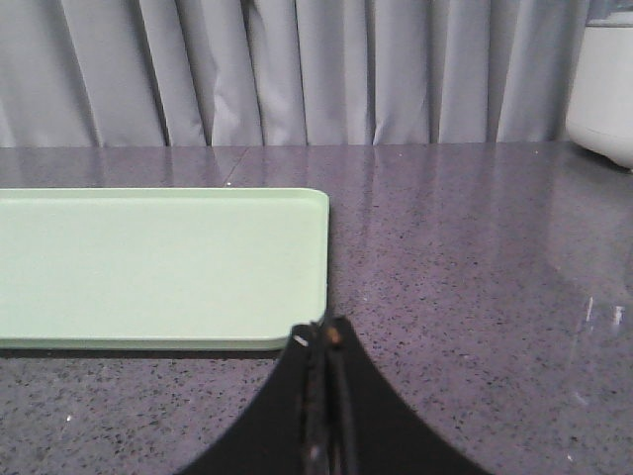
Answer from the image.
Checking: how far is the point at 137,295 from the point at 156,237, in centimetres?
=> 9.7cm
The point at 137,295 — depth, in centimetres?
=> 33.2cm
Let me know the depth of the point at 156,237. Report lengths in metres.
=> 0.420m
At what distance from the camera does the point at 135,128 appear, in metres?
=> 0.757m
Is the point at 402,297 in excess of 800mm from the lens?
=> no
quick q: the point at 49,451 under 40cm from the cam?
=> yes
